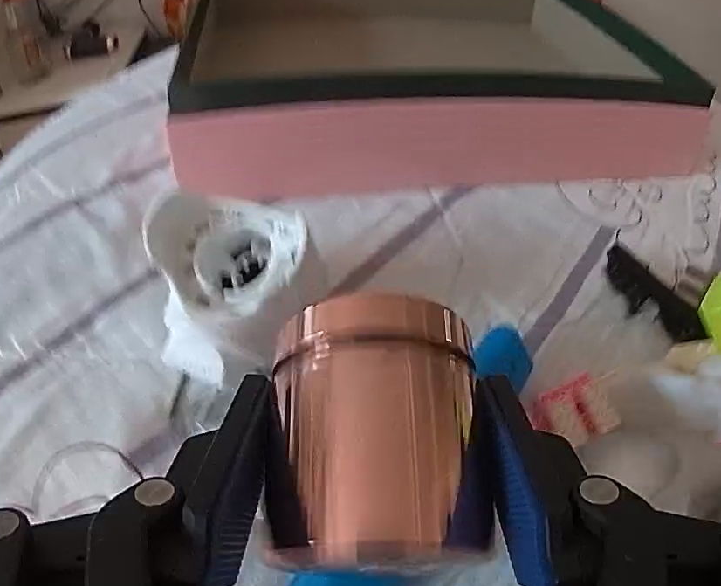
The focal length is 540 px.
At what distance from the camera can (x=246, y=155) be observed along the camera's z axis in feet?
0.722

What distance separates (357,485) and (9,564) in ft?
0.189

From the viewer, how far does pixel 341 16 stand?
395 mm

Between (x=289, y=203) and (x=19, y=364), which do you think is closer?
(x=19, y=364)

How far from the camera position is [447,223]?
0.763 ft

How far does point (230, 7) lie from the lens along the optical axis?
0.371m

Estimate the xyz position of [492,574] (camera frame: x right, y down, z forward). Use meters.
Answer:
(0.036, 0.078, 0.130)

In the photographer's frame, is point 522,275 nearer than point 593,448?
No

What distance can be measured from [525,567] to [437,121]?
190 mm

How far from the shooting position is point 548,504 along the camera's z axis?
0.242ft

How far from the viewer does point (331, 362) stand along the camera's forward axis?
9.8 cm

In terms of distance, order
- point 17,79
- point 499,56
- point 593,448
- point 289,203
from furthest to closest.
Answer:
point 17,79 → point 499,56 → point 289,203 → point 593,448

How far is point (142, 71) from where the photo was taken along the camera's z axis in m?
0.335

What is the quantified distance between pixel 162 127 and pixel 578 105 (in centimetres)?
22.2

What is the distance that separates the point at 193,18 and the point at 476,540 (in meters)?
0.287

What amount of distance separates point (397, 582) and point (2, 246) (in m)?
0.213

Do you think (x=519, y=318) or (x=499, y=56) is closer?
(x=519, y=318)

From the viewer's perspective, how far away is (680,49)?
4.804ft

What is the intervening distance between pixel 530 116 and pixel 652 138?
0.081 metres

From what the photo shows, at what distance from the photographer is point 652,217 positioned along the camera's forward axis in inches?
9.56

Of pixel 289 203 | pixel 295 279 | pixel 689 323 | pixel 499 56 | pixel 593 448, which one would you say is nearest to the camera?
pixel 593 448

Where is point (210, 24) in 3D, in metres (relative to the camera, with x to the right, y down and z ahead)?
(-0.103, -0.181, 0.323)

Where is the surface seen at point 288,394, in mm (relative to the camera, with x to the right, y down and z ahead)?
(-14, 19, 101)
